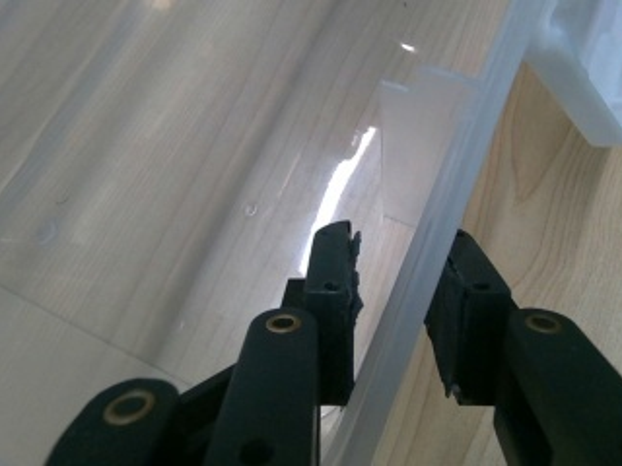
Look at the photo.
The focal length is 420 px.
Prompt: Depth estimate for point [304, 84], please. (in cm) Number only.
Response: 19.3

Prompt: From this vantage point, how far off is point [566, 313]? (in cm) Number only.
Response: 15.3

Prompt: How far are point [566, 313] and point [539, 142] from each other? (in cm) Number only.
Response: 7.1

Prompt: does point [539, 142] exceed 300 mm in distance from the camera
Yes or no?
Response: No

